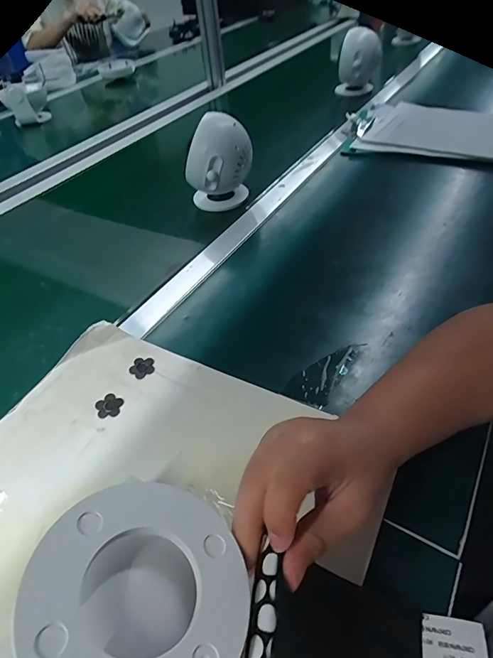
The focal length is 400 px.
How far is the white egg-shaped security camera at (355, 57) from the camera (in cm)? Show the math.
Endpoints: (366, 27), (352, 97)
True span ≈ 18.3 cm
Apparent span = √((366 - 352)² + (97 - 27)²) = 71 px
Distance from the camera = focal length · true span / apparent span = 400 · 18.3 / 71 = 103.1 cm
